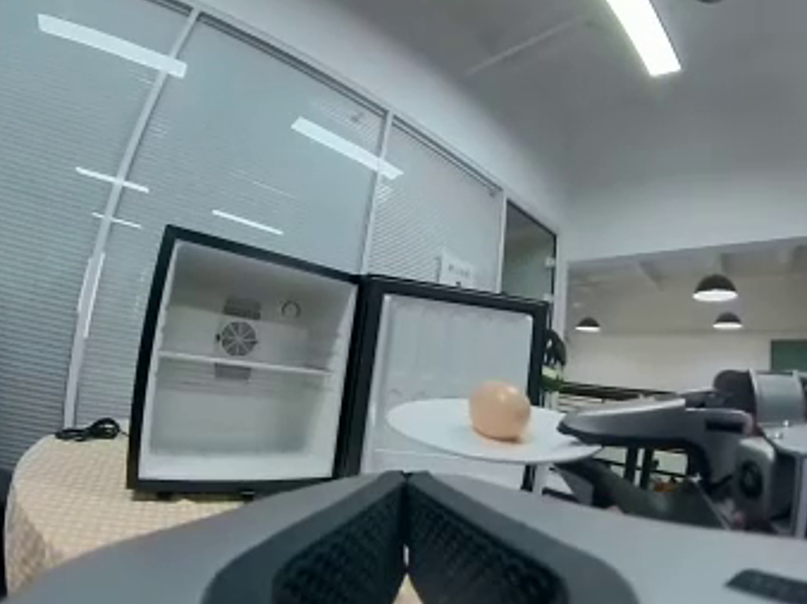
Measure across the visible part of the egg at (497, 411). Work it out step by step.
Physical size ≈ 4.2 cm
Opposite edges: (468, 404), (528, 419)
Size in pixels = √((528 - 468)² + (419 - 404)²) = 62 px
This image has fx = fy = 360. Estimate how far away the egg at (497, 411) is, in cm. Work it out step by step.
Depth = focal length · physical size / size in pixels = 360 · 4.2 / 62 = 24.4 cm
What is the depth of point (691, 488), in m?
0.17
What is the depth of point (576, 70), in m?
2.52
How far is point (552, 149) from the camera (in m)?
3.03
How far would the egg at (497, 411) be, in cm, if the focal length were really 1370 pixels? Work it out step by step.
Depth = focal length · physical size / size in pixels = 1370 · 4.2 / 62 = 92.8 cm
